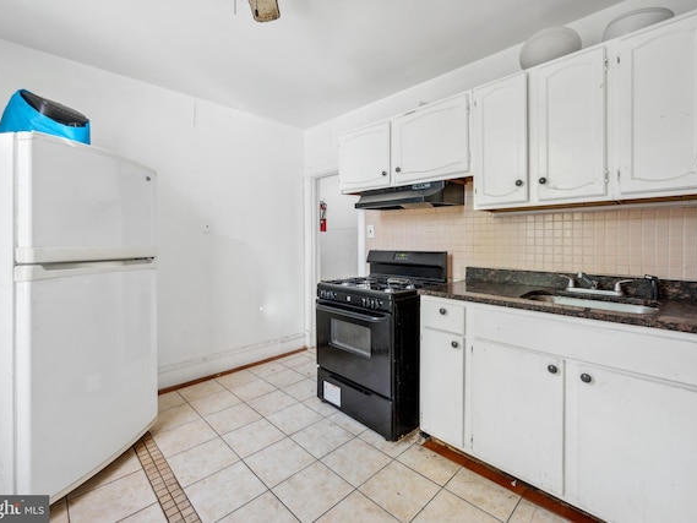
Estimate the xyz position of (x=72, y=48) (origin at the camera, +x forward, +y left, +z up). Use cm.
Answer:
(214, 175, 136)

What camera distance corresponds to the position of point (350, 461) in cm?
183

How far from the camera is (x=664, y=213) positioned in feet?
5.20

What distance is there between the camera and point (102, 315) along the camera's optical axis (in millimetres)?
1695

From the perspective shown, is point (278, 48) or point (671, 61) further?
point (278, 48)

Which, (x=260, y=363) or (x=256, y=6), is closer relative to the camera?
(x=256, y=6)

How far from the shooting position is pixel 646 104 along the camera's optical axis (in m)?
1.38

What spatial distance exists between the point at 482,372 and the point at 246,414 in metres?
1.64

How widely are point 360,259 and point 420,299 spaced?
1270 millimetres

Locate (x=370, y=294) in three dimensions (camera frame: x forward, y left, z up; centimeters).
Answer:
(205, -14, -21)

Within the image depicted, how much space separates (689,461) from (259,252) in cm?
310

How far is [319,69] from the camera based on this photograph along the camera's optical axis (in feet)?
7.85

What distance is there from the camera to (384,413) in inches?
78.8

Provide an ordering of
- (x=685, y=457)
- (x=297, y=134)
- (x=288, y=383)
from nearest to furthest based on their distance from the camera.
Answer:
(x=685, y=457) < (x=288, y=383) < (x=297, y=134)

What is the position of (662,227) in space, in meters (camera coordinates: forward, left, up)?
(1.59, -1.56, 0.17)

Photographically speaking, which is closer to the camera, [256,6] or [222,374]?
[256,6]

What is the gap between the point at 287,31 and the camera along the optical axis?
196cm

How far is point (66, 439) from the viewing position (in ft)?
5.02

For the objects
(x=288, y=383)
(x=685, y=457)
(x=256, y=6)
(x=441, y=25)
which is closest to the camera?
(x=685, y=457)

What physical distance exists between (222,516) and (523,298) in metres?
1.76

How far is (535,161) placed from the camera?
1719mm

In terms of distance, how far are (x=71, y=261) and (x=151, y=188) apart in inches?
25.7

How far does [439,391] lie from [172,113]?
2.89m
